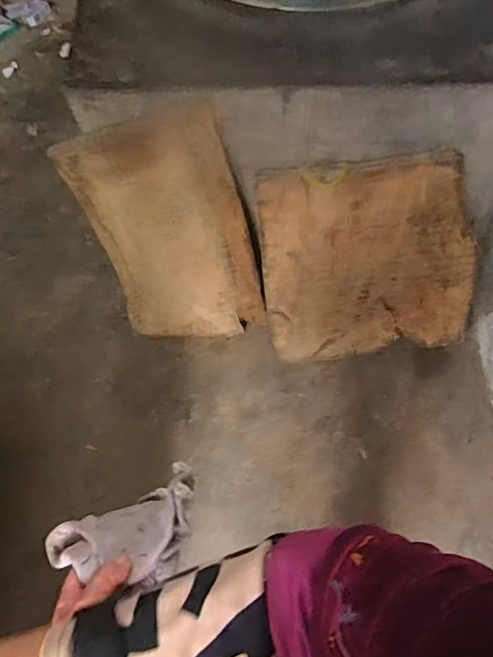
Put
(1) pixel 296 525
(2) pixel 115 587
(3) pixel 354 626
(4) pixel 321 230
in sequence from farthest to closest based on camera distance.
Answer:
(1) pixel 296 525 → (4) pixel 321 230 → (2) pixel 115 587 → (3) pixel 354 626

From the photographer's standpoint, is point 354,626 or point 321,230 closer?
point 354,626

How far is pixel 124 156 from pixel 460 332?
0.951m

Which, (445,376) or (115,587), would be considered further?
(445,376)

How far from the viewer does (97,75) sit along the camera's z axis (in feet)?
3.137

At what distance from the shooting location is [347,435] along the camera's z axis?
1318 mm

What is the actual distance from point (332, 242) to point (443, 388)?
530 mm

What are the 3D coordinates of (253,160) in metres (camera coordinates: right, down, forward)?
(0.016, -0.341, 1.056)

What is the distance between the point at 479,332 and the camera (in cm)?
134.0

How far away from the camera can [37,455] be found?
1.352 metres

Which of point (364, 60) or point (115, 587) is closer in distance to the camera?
point (115, 587)

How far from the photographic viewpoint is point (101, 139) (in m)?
0.985

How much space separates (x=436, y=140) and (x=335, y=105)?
227mm

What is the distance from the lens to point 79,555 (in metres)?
0.450

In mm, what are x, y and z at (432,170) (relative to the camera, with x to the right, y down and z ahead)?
(390, -328, 1061)

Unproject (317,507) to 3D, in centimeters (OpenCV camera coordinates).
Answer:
(18.4, 46.1, 127.2)

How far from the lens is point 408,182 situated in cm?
108.1

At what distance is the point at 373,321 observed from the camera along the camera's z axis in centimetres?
128.8

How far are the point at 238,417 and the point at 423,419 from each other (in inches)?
19.40

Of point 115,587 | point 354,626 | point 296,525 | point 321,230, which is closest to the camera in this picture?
point 354,626

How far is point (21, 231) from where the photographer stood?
67.45 inches

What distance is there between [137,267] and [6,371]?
0.547 meters

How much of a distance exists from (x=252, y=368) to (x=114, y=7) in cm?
88.7
